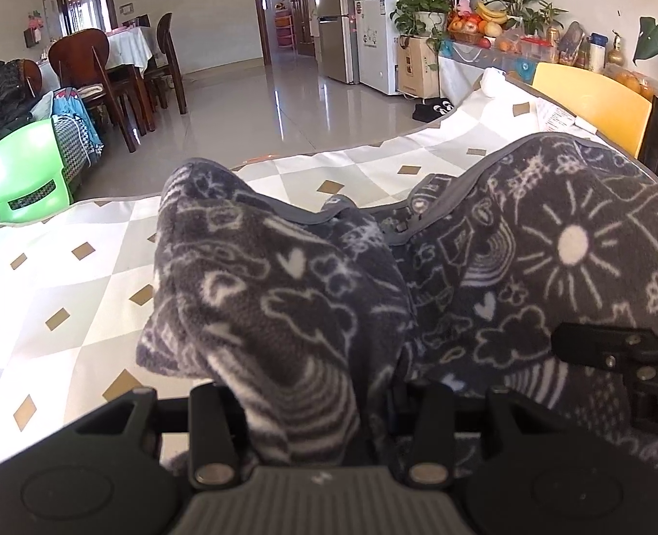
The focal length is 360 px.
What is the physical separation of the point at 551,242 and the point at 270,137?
181.4 cm

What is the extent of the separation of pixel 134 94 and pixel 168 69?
1.587 ft

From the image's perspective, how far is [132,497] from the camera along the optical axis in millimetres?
46

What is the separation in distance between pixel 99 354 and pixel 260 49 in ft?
14.704

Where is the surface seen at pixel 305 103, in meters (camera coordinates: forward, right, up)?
(2.272, -0.151, 1.114)

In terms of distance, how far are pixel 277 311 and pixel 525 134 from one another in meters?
0.763

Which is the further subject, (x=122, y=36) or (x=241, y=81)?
(x=241, y=81)

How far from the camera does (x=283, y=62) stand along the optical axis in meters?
3.732

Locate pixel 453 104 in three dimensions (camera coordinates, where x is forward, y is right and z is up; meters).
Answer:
(1.708, 0.663, 0.873)

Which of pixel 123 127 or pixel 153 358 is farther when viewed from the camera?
pixel 123 127

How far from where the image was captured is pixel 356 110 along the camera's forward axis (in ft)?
6.642

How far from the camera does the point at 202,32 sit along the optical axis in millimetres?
3442

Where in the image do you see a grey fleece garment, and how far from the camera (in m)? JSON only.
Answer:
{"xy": [532, 249], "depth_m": 0.147}

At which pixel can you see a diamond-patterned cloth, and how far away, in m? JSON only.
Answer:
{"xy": [46, 288], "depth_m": 0.508}

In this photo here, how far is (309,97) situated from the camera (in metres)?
2.369

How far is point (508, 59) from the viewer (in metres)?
1.249

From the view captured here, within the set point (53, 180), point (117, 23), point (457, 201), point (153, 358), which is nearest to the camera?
point (153, 358)

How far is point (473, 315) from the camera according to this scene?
16.0 cm

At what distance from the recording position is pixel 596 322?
0.114m
